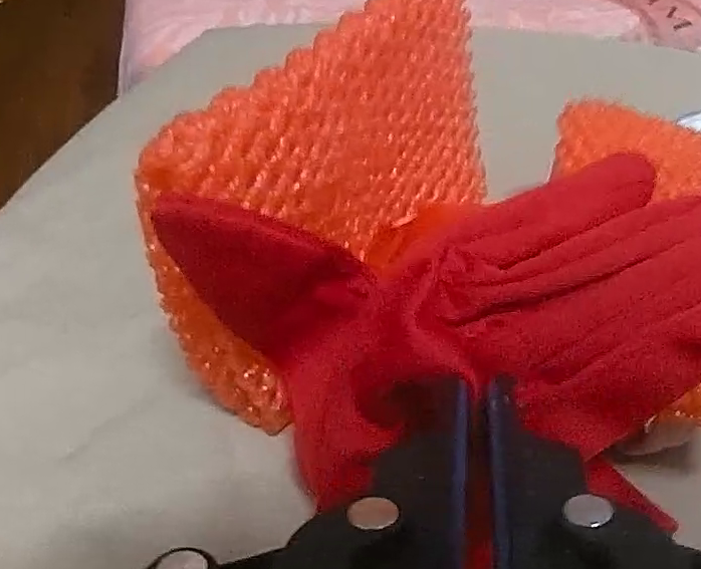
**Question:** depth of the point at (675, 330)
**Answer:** approximately 118 millimeters

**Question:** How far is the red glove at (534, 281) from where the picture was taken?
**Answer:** approximately 132 millimeters

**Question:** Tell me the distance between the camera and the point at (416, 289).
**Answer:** approximately 137 millimeters

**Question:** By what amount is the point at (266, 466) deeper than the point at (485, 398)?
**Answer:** approximately 52 millimeters

